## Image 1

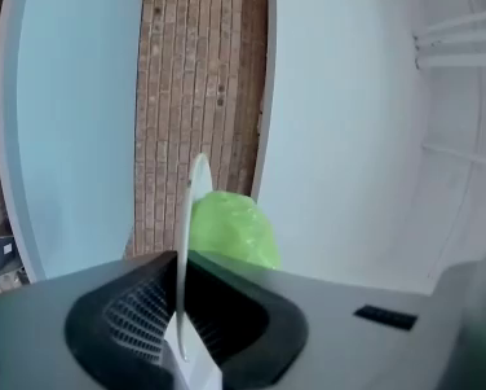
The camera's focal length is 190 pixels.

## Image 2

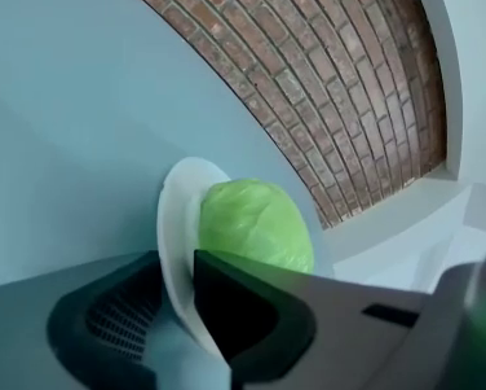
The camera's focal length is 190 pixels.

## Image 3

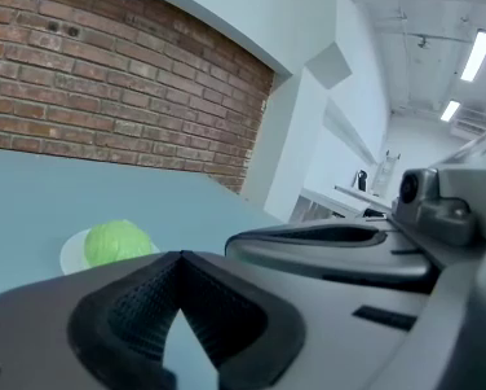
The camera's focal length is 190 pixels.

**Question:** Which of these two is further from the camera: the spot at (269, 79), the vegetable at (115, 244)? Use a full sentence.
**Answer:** Comparing the spot at (269, 79) with the vegetable at (115, 244), the object at greater depth is the spot at (269, 79).

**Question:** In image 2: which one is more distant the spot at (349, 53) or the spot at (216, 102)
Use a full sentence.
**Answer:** Comparing the spot at (216, 102) and the spot at (349, 53), the more distant object is the spot at (349, 53).

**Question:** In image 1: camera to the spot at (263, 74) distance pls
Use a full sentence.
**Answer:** In camera coordinates, the spot at (263, 74) has a depth of 0.944 m.

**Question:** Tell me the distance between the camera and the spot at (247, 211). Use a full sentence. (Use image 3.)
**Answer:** Measured from the camera, the spot at (247, 211) is 0.679 m away.

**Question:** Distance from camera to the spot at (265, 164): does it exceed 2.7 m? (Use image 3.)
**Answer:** no

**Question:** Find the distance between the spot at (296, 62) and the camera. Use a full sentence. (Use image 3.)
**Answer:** The range from the camera to the spot at (296, 62) is 0.975 m.

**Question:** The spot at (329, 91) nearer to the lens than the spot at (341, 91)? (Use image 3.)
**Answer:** yes

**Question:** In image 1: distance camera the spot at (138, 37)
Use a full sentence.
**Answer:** From where the picture was taken, the spot at (138, 37) is about 0.636 m away.

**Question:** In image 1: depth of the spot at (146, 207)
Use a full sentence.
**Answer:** Relative to the camera, the spot at (146, 207) sits at a depth of 1.004 m.

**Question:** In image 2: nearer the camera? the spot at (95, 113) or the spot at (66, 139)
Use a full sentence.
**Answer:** Depth-wise, of the spot at (95, 113) and the spot at (66, 139), the nearer is the spot at (66, 139).

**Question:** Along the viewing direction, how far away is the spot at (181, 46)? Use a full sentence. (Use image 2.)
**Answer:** The spot at (181, 46) is at a depth of 0.360 m.

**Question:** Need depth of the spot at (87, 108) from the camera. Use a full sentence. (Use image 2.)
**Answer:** Along the camera's viewing axis, the spot at (87, 108) is 0.099 m out.

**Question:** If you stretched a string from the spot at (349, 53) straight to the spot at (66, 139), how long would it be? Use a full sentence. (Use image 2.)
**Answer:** A straight line from the spot at (349, 53) to the spot at (66, 139) would be 0.704 m long.

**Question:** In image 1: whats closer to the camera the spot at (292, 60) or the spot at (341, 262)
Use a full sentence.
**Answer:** The spot at (292, 60) and the spot at (341, 262) differ in depth, and the closer of them is the spot at (292, 60).

